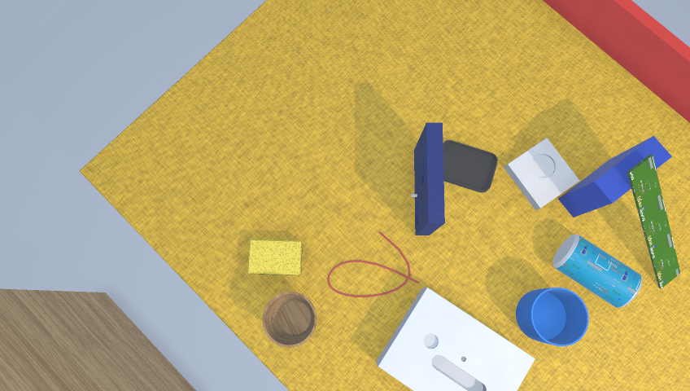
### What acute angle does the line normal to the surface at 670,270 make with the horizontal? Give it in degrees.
About 51°

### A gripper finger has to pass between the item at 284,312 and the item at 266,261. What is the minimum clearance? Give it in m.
About 0.035 metres

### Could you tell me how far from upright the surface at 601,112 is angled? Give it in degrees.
About 90°

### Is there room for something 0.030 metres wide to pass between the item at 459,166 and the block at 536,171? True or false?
False

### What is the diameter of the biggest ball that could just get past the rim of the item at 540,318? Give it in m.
About 0.082 metres

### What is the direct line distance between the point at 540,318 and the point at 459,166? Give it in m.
About 0.288 metres

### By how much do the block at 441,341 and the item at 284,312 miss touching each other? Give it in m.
About 0.112 metres

